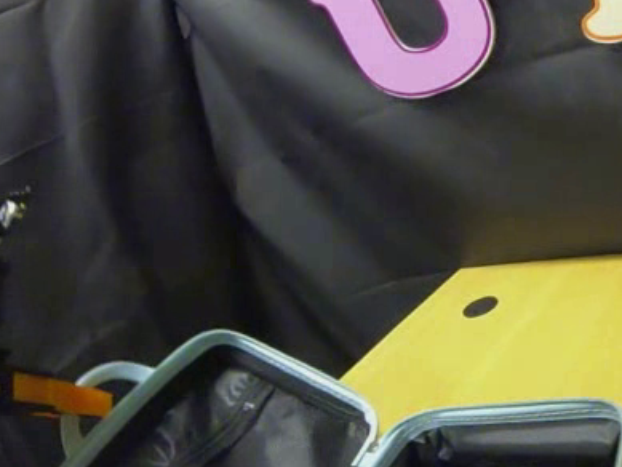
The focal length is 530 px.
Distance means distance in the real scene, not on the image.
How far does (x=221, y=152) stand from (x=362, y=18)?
0.43m

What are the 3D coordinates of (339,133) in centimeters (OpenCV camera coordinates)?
(3.9, -18.9, 85.8)

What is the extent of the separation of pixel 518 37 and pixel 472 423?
0.53m

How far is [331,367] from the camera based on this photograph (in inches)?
41.57

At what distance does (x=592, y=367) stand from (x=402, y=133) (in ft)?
1.61

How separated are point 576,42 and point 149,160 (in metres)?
0.76

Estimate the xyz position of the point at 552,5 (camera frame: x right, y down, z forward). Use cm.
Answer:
(26.0, -34.0, 54.2)

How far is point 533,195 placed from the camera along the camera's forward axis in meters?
0.67

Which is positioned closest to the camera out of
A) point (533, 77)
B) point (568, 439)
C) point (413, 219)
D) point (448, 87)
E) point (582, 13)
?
point (568, 439)

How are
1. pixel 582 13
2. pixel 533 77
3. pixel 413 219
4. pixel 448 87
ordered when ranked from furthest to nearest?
pixel 413 219, pixel 448 87, pixel 533 77, pixel 582 13

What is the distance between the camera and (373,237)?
91.0 cm

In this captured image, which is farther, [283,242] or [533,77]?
[283,242]

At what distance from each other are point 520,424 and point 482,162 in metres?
0.47

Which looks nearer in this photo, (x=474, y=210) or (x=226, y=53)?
(x=474, y=210)

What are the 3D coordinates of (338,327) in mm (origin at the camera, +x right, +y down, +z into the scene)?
(53, 215, 1044)

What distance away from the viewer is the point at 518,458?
339 millimetres

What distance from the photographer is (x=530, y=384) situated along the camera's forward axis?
48.3 centimetres

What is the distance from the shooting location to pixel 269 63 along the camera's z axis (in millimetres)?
906

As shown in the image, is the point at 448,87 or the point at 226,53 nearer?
the point at 448,87

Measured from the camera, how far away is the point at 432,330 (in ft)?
2.33

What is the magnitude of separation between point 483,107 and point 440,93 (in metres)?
0.07

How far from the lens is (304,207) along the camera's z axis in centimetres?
97.9

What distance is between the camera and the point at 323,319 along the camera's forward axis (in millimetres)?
1048
